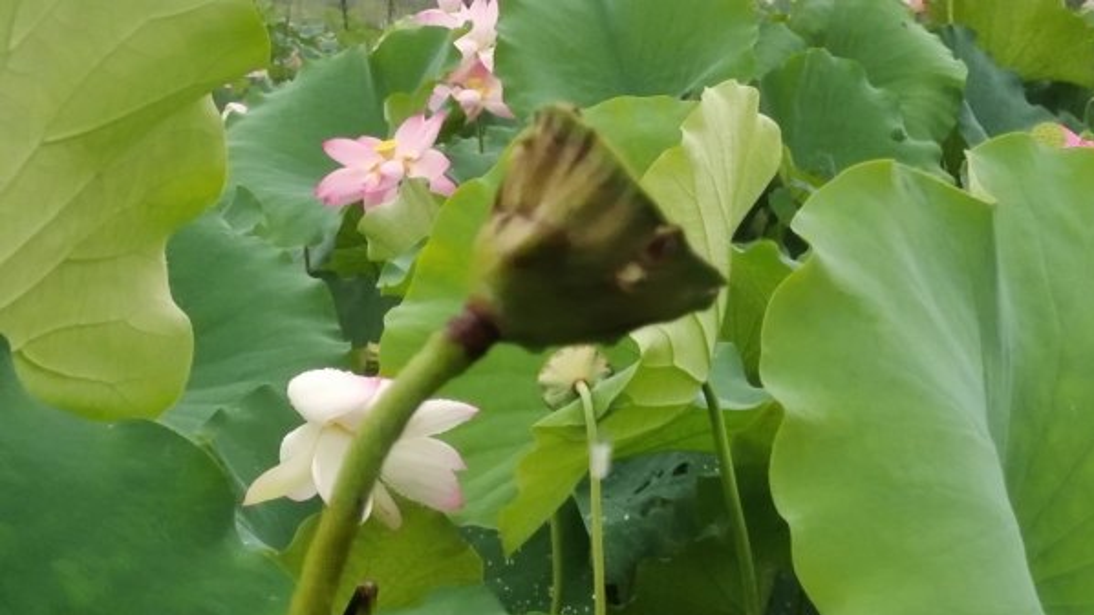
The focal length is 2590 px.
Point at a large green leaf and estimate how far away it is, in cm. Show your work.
Location: (683, 343)
Endpoints: (514, 548), (756, 94)
Span in the image = √((756 − 514)² + (548 − 94)²) = 514 px
True span ≈ 37.5 cm
Distance = focal length × true span ÷ span in the image = 2590 × 37.5 ÷ 514 = 189.0 cm
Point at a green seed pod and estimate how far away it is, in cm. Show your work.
Location: (579, 244)
Endpoints: (505, 167), (652, 323)
Span in the image = √((652 − 505)² + (323 − 167)²) = 214 px
True span ≈ 9.7 cm
Distance = focal length × true span ÷ span in the image = 2590 × 9.7 ÷ 214 = 117.4 cm
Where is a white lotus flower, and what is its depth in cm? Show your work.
Location: (337, 434)
Endpoints: (282, 440), (463, 460)
Span in the image = √((463 − 282)² + (460 − 440)²) = 182 px
True span ≈ 12.9 cm
Distance = focal length × true span ÷ span in the image = 2590 × 12.9 ÷ 182 = 183.6 cm
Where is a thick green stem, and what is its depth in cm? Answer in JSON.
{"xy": [736, 517], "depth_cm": 191.7}
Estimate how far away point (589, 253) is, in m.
1.171
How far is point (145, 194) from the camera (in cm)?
157.5
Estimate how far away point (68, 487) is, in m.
1.430
